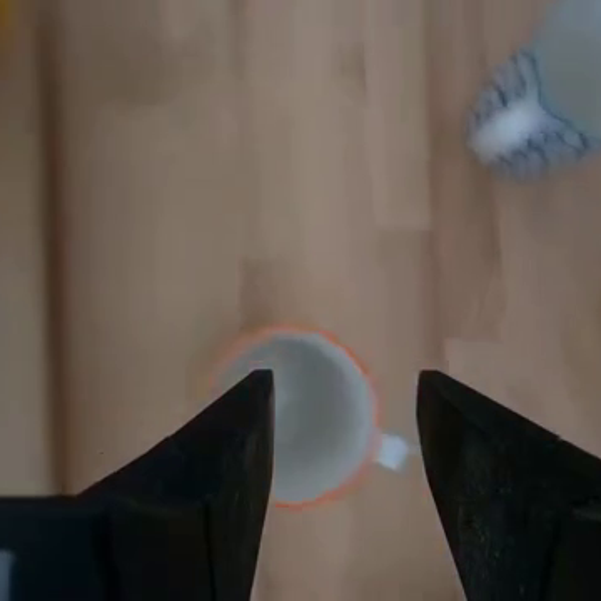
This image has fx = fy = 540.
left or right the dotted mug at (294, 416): left
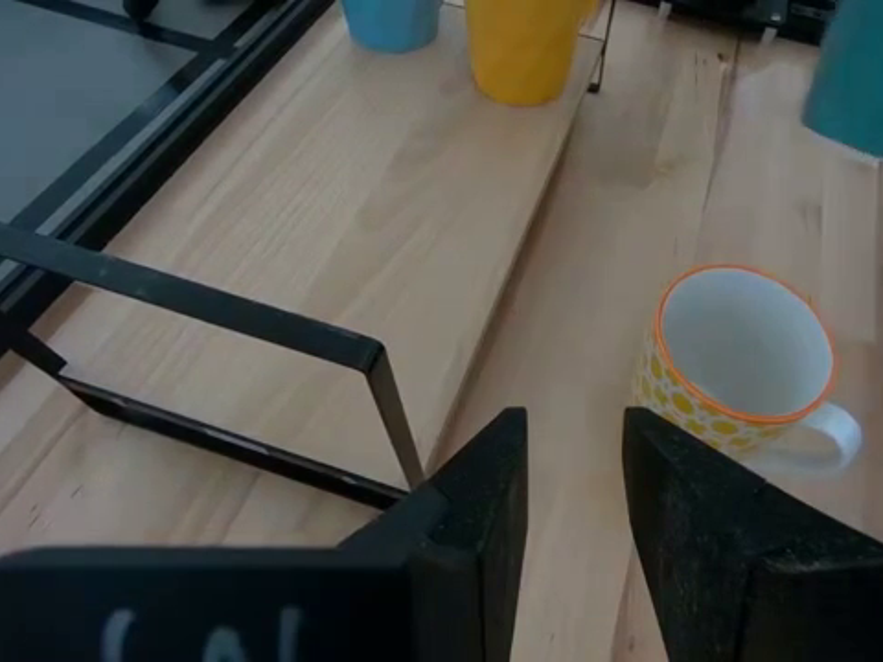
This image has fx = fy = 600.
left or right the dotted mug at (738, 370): right
